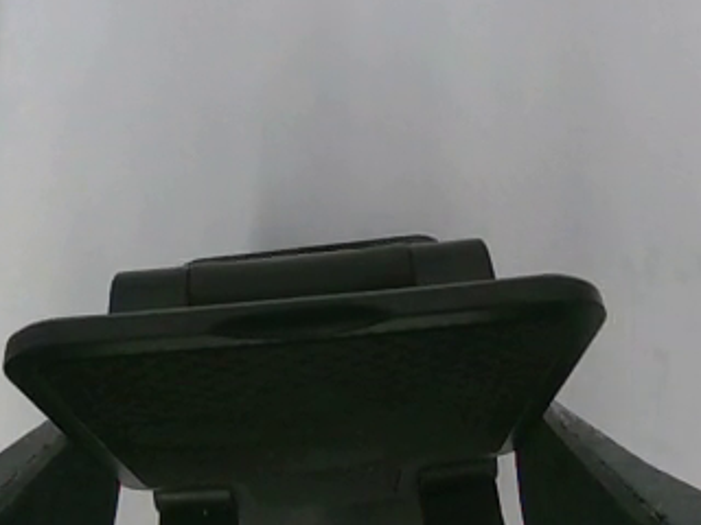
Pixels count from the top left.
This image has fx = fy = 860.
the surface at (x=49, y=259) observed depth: 278 mm
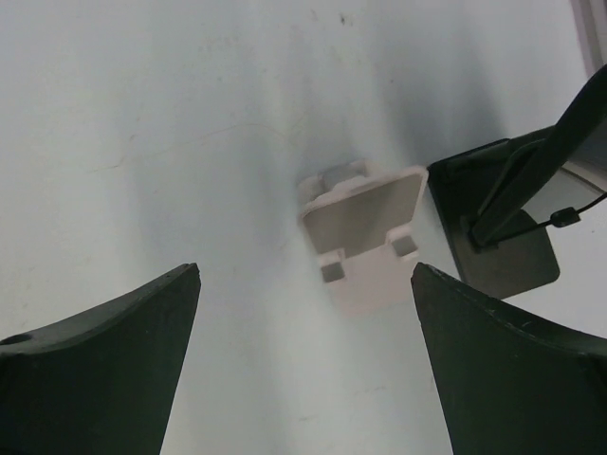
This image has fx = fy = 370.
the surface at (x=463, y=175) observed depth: 266 mm
